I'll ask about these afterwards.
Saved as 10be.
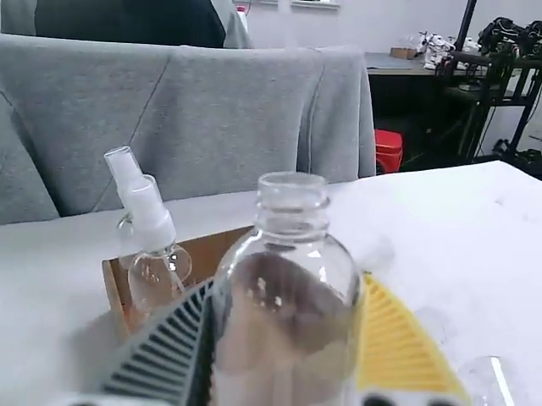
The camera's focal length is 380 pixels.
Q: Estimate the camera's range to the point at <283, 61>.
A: 47.6 cm or so.
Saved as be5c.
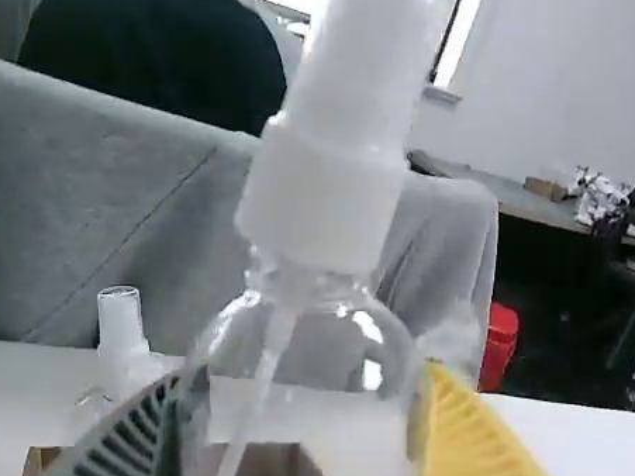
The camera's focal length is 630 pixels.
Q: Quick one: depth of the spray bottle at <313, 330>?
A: I'd say 9.4 cm.
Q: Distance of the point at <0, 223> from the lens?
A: It's about 47.6 cm away.
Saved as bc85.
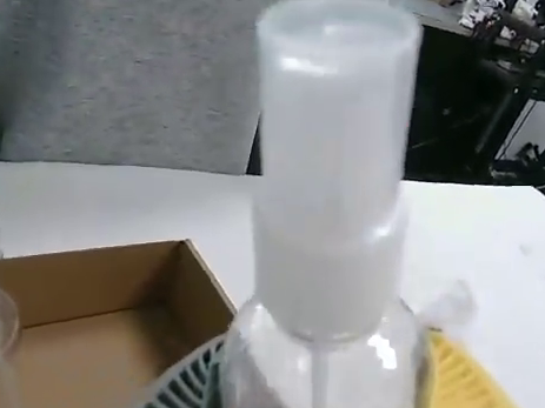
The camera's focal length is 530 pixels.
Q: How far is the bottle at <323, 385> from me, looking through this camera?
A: Close to 8.6 cm.
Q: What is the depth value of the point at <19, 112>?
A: Roughly 45.1 cm.
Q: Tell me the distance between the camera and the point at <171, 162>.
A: Somewhere near 52.6 cm.
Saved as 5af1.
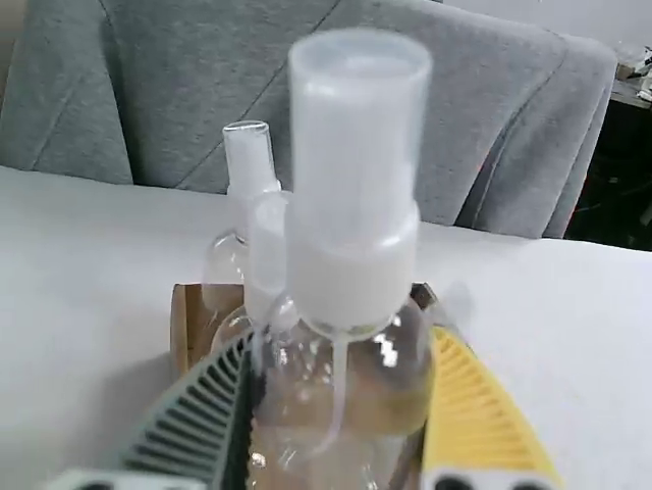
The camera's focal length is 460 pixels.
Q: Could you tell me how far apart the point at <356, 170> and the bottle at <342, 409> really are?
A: Best guess: 4.7 cm.
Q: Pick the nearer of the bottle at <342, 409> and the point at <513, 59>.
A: It looks like the bottle at <342, 409> is nearer.
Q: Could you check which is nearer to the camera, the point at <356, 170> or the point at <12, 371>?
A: The point at <356, 170> is nearer.
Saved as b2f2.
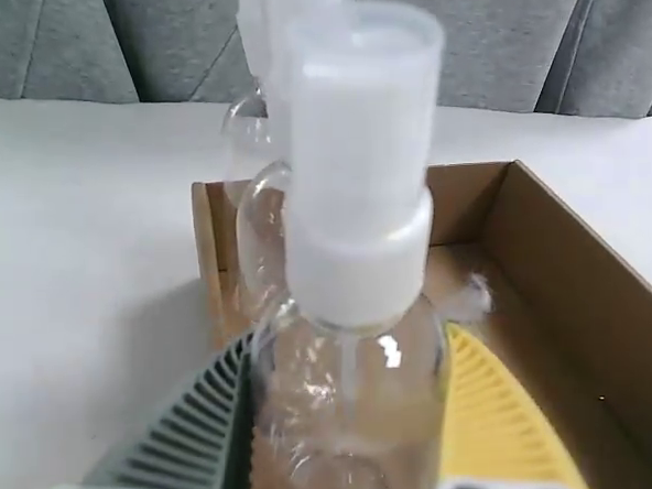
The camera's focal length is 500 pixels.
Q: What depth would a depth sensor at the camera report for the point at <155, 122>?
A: The depth is 38.9 cm.
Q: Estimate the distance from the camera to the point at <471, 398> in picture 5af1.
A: Somewhere near 9.2 cm.
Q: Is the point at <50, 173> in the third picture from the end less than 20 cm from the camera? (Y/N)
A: N
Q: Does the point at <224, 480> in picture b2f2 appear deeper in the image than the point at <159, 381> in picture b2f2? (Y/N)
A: N
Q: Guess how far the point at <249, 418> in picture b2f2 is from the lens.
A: I'd say 10.1 cm.
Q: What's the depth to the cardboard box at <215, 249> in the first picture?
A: It's about 37.2 cm away.
